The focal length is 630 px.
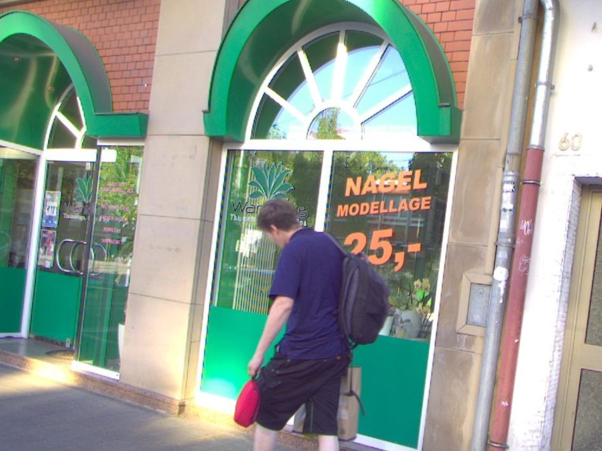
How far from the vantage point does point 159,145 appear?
20.4 ft

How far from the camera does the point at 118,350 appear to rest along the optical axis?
7.05 m

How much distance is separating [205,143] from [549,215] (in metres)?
3.14

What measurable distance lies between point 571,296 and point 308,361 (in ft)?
6.56

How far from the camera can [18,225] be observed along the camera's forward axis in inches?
402

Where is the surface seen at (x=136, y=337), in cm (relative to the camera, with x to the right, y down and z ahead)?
(-151, 102, 614)

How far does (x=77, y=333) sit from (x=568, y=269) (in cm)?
496

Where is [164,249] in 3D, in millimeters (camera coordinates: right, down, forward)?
(-1222, 229, 6052)

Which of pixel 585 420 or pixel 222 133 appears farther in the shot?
pixel 222 133

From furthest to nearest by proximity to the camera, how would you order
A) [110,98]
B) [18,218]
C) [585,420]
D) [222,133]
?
[18,218] > [110,98] > [222,133] > [585,420]

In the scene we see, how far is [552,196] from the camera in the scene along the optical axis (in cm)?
409

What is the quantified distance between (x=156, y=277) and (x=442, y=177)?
20.0 ft

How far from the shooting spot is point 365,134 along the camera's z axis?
512 centimetres

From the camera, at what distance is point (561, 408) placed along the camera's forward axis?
159 inches

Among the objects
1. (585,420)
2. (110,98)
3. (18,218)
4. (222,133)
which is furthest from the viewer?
(18,218)

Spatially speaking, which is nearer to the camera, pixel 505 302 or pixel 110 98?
pixel 505 302

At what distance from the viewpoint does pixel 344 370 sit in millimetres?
3507

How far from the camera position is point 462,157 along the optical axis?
4.44m

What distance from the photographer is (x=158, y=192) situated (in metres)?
6.18

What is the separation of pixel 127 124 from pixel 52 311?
9.56ft

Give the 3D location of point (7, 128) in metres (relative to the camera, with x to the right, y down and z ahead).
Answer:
(-3.35, -1.04, 8.16)

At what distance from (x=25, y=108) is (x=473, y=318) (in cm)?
622
